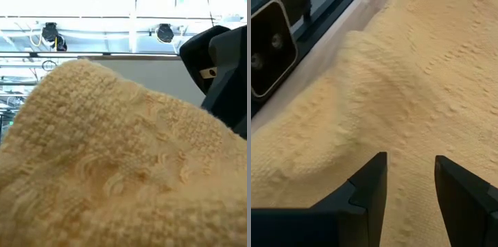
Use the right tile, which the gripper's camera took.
Estimate the camera's range to the towel @ (407, 147). [centimeters] Tell me briefly. -> The estimated depth of the towel @ (407, 147) from the camera is 13.9 cm.
